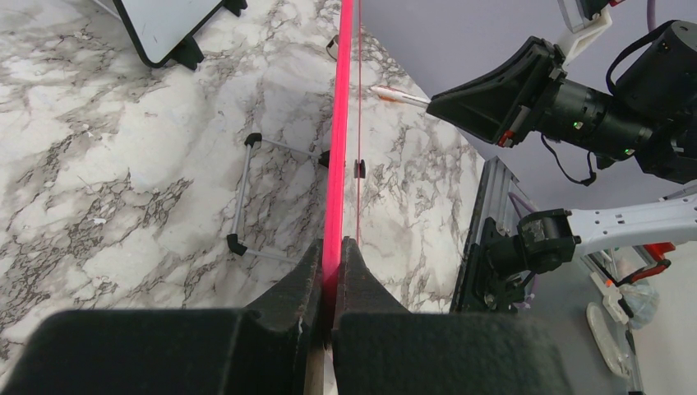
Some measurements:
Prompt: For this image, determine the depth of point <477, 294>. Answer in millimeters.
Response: approximately 568 mm

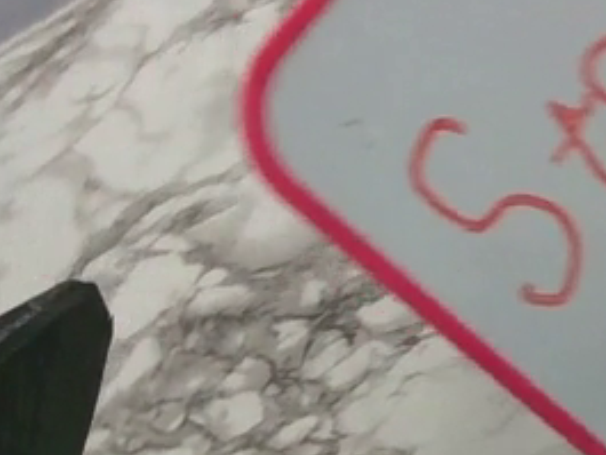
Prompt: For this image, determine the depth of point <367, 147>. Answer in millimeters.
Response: approximately 238 mm

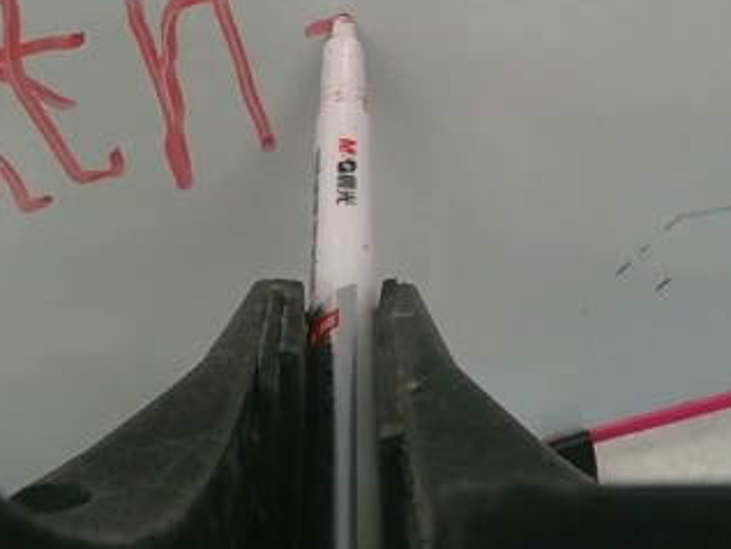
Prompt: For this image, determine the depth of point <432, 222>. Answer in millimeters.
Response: approximately 229 mm

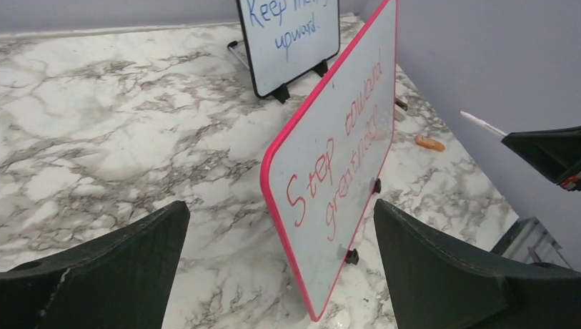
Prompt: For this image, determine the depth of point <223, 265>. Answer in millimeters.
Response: approximately 431 mm

